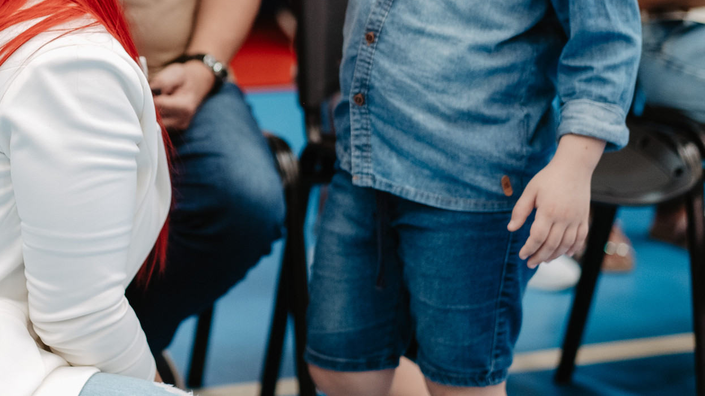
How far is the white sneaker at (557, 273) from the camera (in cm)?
373.6
